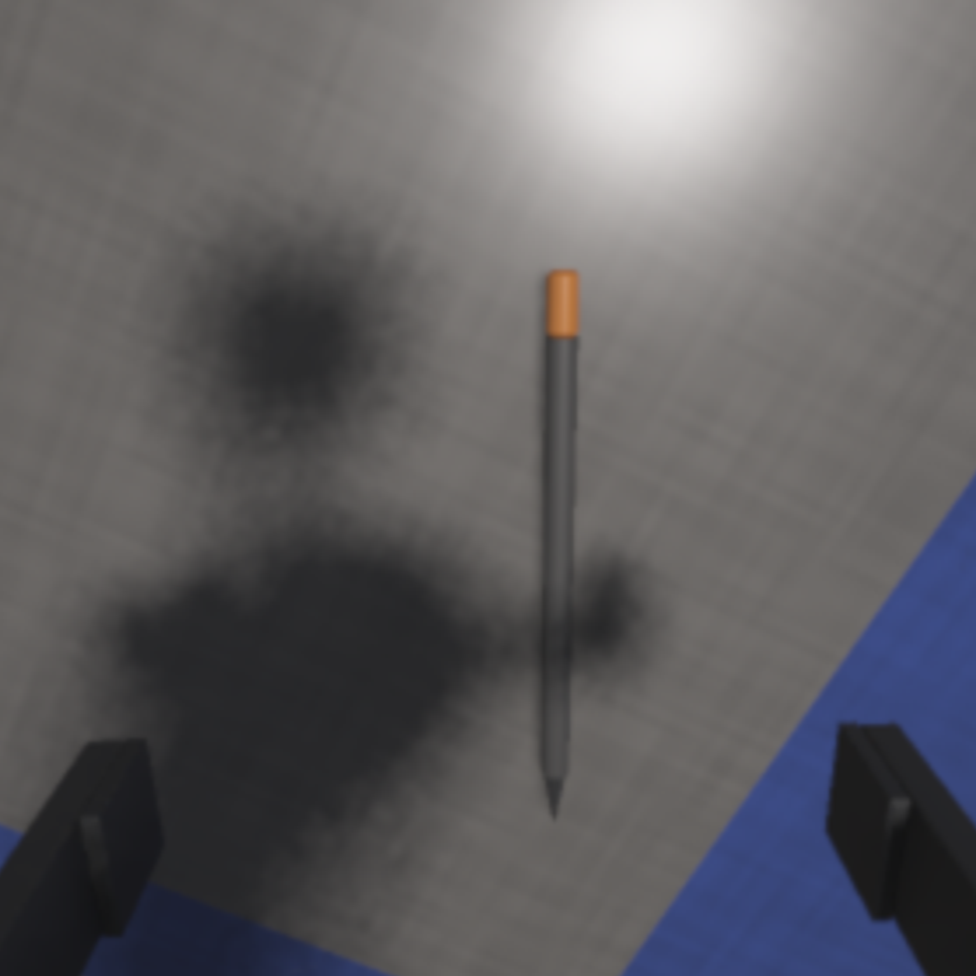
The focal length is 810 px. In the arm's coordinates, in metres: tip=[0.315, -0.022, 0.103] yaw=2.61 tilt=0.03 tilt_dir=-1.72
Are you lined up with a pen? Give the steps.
Pen: pixel (557, 522)
Where the gripper would land: (489, 516)
Offset right in the image: about 0.015 m
Offset up in the image: about 0.001 m
Image right, in the arm's axes = (cos(yaw), sin(yaw)) = (cos(2.61), sin(2.61)) = (-0.862, 0.507)
Image up, in the arm's axes = (-sin(yaw), cos(yaw)) = (-0.507, -0.862)
Move = offset right * image right + offset up * image up = 0.015 * (-0.862, 0.507) + 0.001 * (-0.507, -0.862) = (-0.013, 0.007) m
Goal = tip + move = (0.315, -0.022) + (-0.013, 0.007) = (0.302, -0.015) m
Length of the move = sqrt((-0.013)^2 + 0.007^2) = 0.015 m
Lined up (within 0.02 m)? 0.015 < 0.02, so yes
